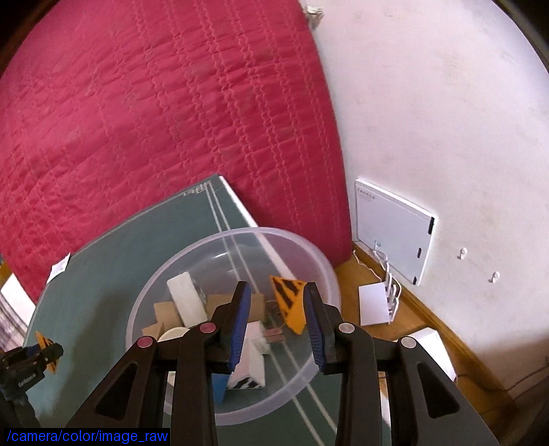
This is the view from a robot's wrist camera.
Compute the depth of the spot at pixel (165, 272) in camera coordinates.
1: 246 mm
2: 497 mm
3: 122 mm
1: 246 mm
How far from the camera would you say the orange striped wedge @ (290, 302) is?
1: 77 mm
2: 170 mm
2: 170 mm
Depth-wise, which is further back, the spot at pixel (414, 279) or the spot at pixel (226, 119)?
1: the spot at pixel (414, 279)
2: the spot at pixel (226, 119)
1: the spot at pixel (414, 279)
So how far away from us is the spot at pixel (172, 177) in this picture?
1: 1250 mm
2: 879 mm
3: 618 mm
3: 618 mm
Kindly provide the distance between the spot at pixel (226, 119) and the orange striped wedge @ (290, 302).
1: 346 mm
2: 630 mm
2: 630 mm
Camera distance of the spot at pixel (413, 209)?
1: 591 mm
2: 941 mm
1: 591 mm
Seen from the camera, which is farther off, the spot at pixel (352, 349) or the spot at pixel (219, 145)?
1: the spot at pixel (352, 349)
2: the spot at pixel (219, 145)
2: the spot at pixel (219, 145)
